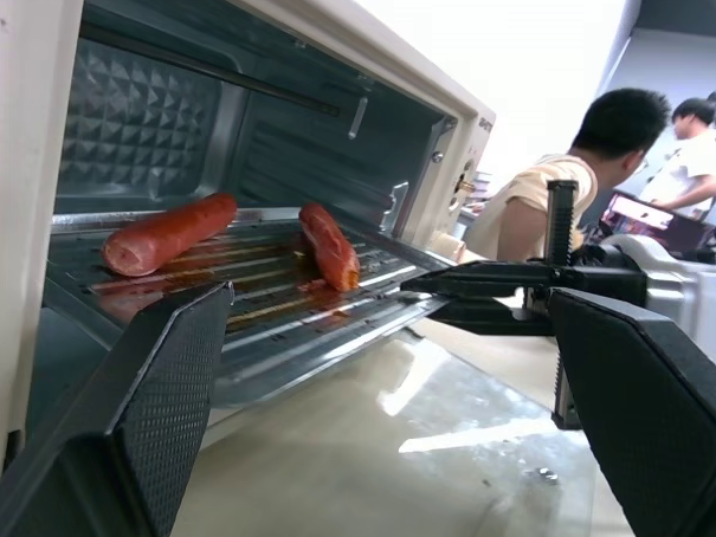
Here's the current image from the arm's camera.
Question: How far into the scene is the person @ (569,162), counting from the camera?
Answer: 104.9 cm

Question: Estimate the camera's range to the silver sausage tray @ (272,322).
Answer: 20.6 cm

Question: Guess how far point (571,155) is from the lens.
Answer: 117.4 cm

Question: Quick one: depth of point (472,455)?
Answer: 28.4 cm

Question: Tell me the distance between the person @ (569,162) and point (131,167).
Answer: 95.5 cm

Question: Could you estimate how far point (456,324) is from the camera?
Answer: 27.0 cm

